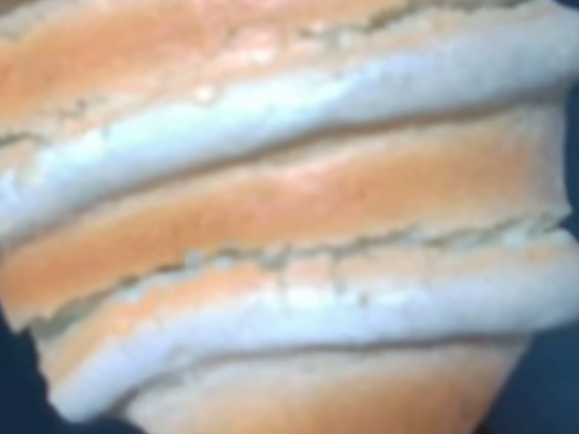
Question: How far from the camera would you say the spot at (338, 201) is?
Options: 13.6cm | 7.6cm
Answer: 7.6cm

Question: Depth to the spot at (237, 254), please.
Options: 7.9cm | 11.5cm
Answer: 7.9cm

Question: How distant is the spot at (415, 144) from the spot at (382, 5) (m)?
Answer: 0.011m.

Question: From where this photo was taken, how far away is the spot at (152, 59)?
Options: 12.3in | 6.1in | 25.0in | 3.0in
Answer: 3.0in

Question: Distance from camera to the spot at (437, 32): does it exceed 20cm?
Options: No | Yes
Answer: No

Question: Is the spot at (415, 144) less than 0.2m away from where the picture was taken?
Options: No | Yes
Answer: Yes

